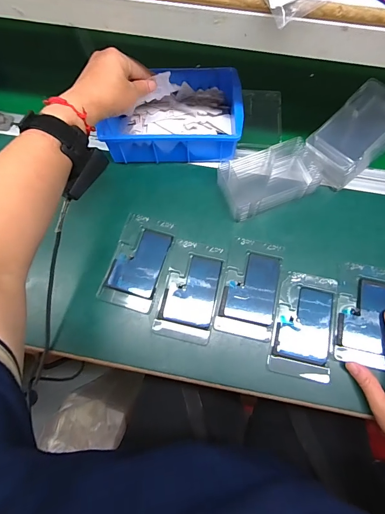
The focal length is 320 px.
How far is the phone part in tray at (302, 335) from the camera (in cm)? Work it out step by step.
Edge pixels: (316, 276), (297, 376)
Actual size ≈ 13.0 cm
Size in pixels = √((316 − 297)² + (376 − 276)²) = 102 px
Distance = focal length × actual size / size in pixels = 320 × 13.0 / 102 = 40.8 cm
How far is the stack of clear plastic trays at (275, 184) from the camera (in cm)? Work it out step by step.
Edge pixels: (222, 195), (316, 158)
Actual size ≈ 14.5 cm
Size in pixels = √((316 − 222)² + (195 − 158)²) = 101 px
Distance = focal length × actual size / size in pixels = 320 × 14.5 / 101 = 45.9 cm
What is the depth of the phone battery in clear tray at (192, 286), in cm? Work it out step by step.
Edge pixels: (201, 244), (179, 340)
Actual size ≈ 12.8 cm
Size in pixels = √((201 − 179)² + (340 − 244)²) = 98 px
Distance = focal length × actual size / size in pixels = 320 × 12.8 / 98 = 41.8 cm
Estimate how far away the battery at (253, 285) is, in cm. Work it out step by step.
Edge pixels: (261, 242), (240, 336)
Actual size ≈ 12.6 cm
Size in pixels = √((261 − 240)² + (336 − 242)²) = 96 px
Distance = focal length × actual size / size in pixels = 320 × 12.6 / 96 = 42.0 cm
